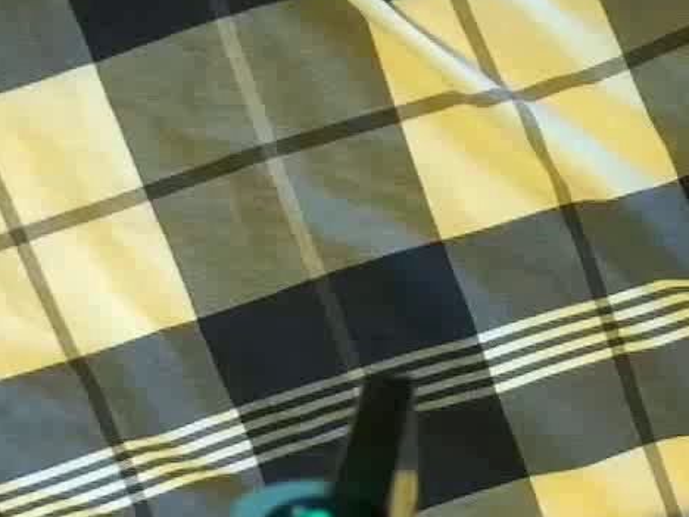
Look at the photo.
Input: Give me the depth of pixel (68, 424).
Output: roughly 0.683 m
Input: At what distance from the camera does pixel (460, 268) appear?
Output: roughly 0.645 m
Input: dist pixel (647, 411) to pixel (357, 27)?
Output: roughly 0.287 m
Input: What's the z-distance of pixel (437, 279) from the camera?
Output: roughly 0.647 m
Input: If I'm looking through this camera, how far away is pixel (252, 268)?
Output: roughly 0.658 m
Input: What's the depth of pixel (50, 360) in this frame?
Output: roughly 0.679 m
Input: Depth estimate for pixel (647, 411), please.
Output: roughly 0.641 m
